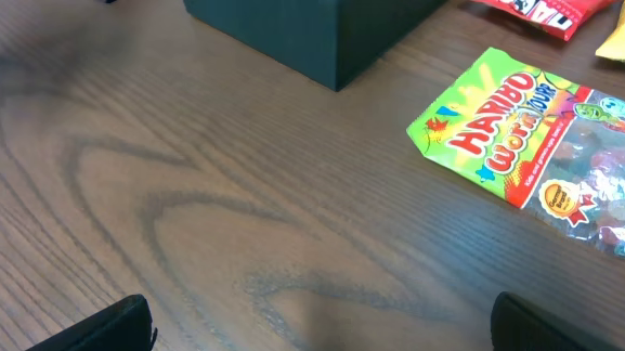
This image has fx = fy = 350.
Q: In the left-right direction, how far is the gummy packet located at <558, 146> from the fingers? Report lengths in meters. Digits only. Positive means right.
A: +0.159
Q: What's the planar correction from the current tool axis to the red packet located at <558, 15>? Report lengths in meters. Digits only. Use signs: + is right and down.
A: (+0.217, -0.087)
Q: If we only count the gripper's forward direction, how far is the gummy packet located at <558, 146> from the fingertips? Report lengths in meters. Digits only.
A: 0.150
Q: Estimate the distance between the camera and the red packet located at <558, 15>. Report lengths in meters. Digits only.
A: 0.314
